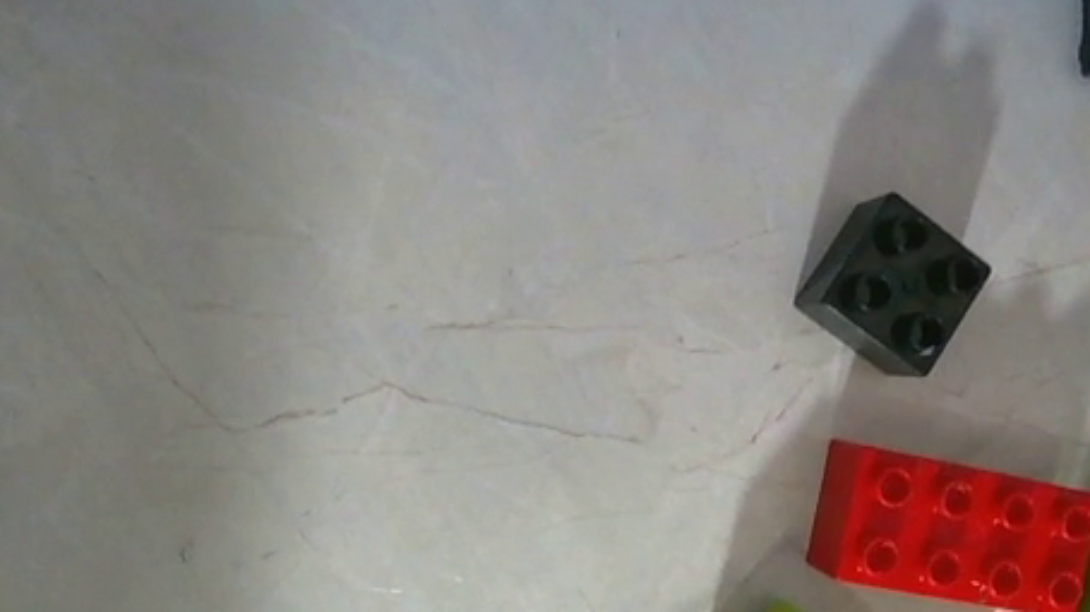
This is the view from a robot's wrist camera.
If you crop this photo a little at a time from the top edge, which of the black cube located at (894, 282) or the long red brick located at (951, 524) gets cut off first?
The black cube.

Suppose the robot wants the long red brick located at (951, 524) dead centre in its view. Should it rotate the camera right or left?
Right.

